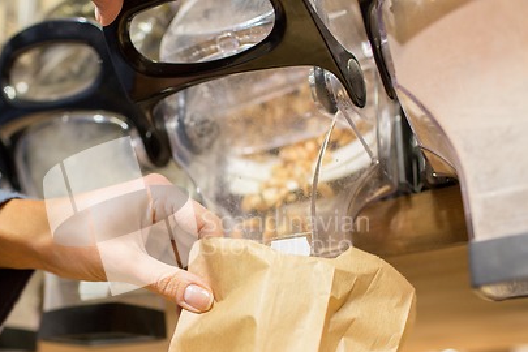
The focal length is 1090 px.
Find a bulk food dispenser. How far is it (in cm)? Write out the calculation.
Pixel: (67, 128)
Opposite edges: (48, 21), (108, 342)
Apparent size = √((108 - 48)² + (342 - 21)²) = 327 px
Physical size ≈ 33.0 cm
Distance = focal length × physical size / apparent size = 1090 × 33.0 / 327 = 110.0 cm
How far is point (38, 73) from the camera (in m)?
1.169
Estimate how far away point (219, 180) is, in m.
0.920
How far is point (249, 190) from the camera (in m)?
0.889
